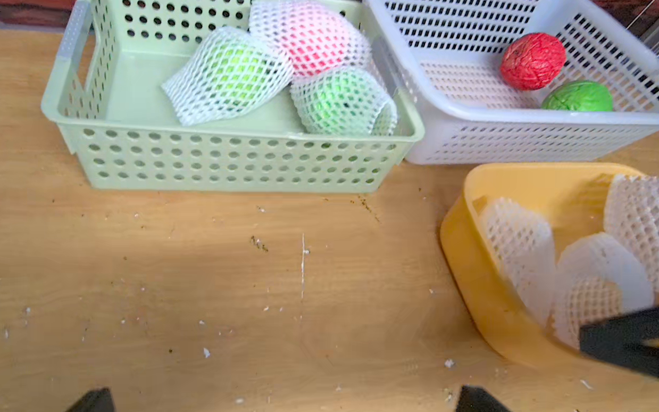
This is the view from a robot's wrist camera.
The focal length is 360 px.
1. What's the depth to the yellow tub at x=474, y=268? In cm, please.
31.4
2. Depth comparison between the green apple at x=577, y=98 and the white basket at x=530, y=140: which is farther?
green apple
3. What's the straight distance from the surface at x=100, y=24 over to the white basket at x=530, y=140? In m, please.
0.431
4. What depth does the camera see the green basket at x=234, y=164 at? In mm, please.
289
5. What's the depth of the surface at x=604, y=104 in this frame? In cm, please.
45.2
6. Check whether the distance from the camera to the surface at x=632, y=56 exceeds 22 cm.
yes
